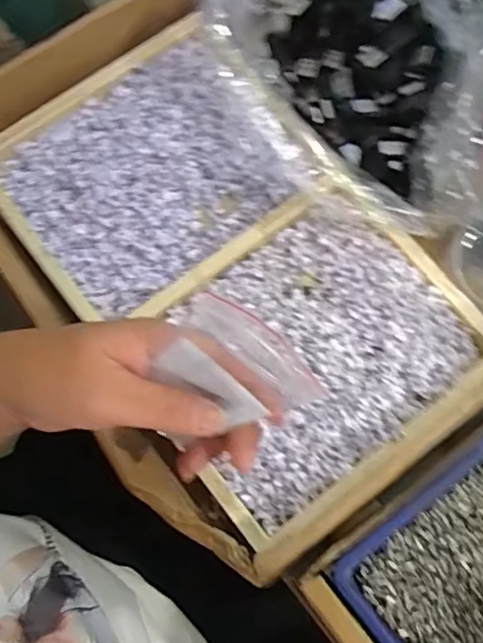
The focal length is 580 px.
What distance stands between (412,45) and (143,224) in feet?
0.74

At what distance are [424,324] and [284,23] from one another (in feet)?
0.76

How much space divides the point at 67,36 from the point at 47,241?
0.13 meters

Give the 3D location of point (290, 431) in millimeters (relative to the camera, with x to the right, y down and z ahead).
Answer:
(29, 66, 344)

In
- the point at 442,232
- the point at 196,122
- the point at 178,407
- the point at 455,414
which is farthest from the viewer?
the point at 196,122

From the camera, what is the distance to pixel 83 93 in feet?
1.37

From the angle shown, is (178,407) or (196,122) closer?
(178,407)

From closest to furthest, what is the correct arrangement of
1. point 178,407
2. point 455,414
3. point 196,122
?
point 178,407 < point 455,414 < point 196,122

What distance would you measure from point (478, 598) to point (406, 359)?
136 mm

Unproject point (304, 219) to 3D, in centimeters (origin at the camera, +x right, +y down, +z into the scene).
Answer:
(4.2, -6.7, 39.0)

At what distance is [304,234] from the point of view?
38.8 centimetres

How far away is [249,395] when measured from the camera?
0.26m

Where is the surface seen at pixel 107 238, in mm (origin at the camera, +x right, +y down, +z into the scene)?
(-86, -53, 384)

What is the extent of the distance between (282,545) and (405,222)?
202 mm

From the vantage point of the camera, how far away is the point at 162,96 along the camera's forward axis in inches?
16.11

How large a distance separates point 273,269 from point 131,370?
15.2 centimetres

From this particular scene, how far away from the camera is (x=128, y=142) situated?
39.4 centimetres

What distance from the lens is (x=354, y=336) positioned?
1.188 feet

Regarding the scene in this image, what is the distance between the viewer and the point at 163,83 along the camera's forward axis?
41.5cm

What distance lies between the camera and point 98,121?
1.354 feet

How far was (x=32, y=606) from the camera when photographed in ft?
0.90

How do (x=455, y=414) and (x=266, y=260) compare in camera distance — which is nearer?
(x=455, y=414)

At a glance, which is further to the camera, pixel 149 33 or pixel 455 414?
pixel 149 33
